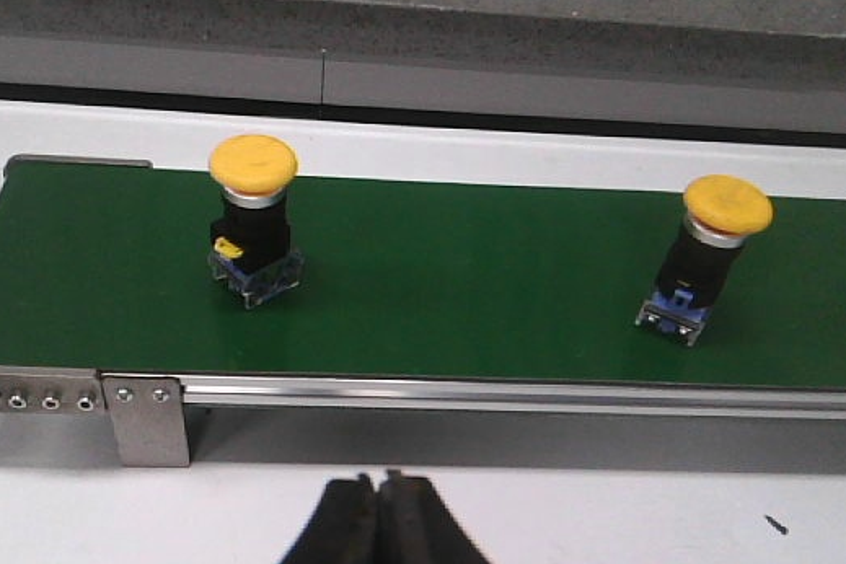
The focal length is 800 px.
Starting at the middle of the photo, does the path to the yellow button at 246,163 head towards or away from the left border? towards
Coming at the green conveyor belt at 434,281 from the same side as the yellow button at 246,163: is that the left or right in the camera image? left
Suppose the image is mirrored top-to-bottom; is the green conveyor belt at 434,281 then positioned lower in it than the yellow button at 246,163? no
